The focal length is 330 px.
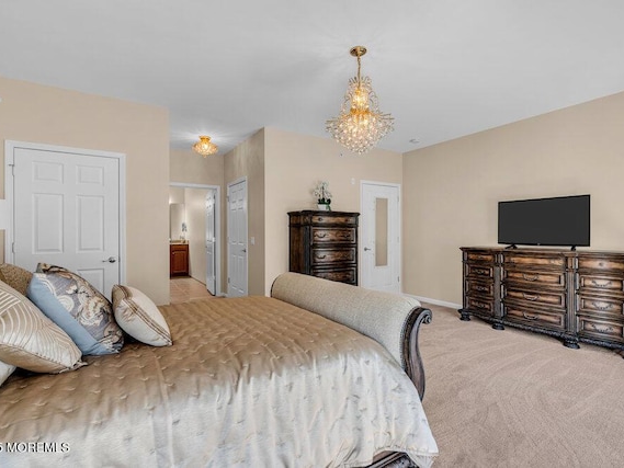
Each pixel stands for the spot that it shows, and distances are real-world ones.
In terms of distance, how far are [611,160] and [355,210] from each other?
3227mm

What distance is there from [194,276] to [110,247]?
5.37m

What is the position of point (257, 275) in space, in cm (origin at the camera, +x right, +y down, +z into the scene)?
(-82, 62, 498)

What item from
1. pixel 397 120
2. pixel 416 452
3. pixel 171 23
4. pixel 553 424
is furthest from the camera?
pixel 397 120

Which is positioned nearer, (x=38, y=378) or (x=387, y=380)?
(x=38, y=378)

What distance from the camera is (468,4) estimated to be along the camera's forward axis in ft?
7.40

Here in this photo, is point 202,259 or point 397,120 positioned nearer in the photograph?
point 397,120

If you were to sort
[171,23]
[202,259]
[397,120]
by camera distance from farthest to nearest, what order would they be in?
[202,259], [397,120], [171,23]

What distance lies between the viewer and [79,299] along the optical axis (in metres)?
1.47

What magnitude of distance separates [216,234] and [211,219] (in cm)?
49

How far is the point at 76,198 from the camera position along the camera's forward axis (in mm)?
3604

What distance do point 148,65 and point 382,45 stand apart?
2.10m

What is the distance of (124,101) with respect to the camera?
3838 mm

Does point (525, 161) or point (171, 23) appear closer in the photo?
point (171, 23)

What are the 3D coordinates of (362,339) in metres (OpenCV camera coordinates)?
(0.24, 0.51, 1.61)

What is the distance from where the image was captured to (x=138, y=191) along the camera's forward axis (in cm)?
392

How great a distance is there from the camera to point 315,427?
133 centimetres

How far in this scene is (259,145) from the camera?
490 cm

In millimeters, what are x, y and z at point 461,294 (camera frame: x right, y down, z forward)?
(2308, 934, 5156)

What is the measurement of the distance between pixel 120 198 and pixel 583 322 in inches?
205

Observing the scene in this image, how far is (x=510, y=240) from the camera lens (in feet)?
14.4

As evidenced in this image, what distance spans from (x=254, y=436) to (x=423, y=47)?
2.98 m

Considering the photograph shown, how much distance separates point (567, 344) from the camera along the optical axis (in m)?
3.49
